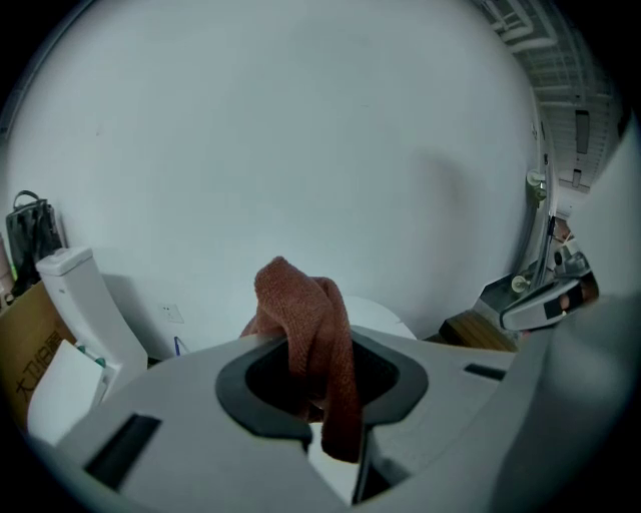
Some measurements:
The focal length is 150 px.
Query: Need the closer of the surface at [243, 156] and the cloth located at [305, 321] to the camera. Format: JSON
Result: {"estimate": "cloth located at [305, 321]"}
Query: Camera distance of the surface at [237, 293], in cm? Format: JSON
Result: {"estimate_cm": 36.3}
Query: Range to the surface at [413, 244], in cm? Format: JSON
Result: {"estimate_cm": 42.7}
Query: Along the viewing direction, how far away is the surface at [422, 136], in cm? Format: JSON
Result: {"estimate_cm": 30.3}
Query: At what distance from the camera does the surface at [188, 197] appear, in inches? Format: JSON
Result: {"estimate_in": 10.0}
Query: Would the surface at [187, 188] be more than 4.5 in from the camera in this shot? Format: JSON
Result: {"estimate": true}
